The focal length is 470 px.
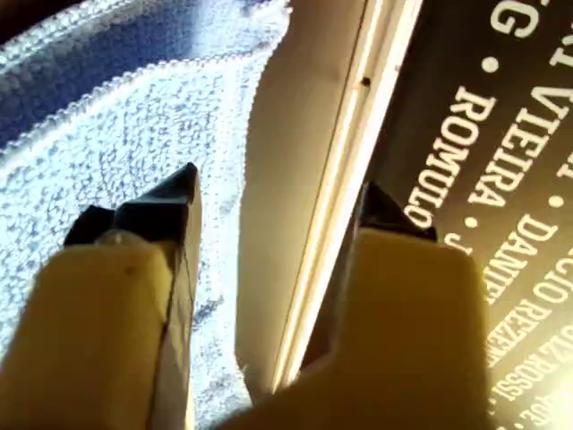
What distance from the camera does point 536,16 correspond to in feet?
0.91

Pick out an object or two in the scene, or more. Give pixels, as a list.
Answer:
- cloth [108, 134]
